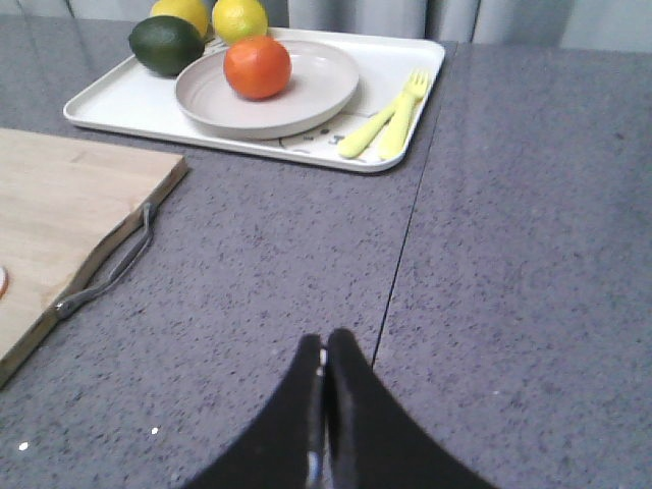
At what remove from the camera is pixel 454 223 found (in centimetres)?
40.0

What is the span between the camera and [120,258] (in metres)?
0.388

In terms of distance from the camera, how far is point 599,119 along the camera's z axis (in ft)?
1.643

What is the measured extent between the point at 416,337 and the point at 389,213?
0.123 m

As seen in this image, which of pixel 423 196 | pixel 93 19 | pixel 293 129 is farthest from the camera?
pixel 93 19

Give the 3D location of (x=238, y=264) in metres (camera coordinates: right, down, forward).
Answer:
(-0.064, 0.024, 0.379)

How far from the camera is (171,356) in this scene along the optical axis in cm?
32.3

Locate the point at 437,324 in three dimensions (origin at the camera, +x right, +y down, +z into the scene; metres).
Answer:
(0.075, 0.060, 0.331)

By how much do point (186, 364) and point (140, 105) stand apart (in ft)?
1.154

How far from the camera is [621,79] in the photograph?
55.5 centimetres

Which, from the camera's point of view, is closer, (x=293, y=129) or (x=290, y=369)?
(x=290, y=369)

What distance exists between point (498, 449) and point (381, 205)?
0.210 metres

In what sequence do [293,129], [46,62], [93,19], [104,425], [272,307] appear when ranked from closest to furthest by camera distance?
[104,425] < [272,307] < [293,129] < [46,62] < [93,19]

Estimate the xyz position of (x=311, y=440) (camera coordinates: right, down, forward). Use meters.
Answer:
(-0.002, 0.030, 0.073)

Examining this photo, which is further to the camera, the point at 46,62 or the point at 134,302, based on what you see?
the point at 46,62

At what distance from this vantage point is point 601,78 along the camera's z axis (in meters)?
0.559

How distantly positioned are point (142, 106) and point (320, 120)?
0.212m

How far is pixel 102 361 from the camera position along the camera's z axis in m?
0.323

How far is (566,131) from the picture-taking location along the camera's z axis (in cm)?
48.7

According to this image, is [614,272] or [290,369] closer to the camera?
[290,369]

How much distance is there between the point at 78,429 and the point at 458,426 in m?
0.216

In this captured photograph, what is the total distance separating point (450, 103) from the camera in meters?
0.539

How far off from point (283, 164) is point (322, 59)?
0.198 metres
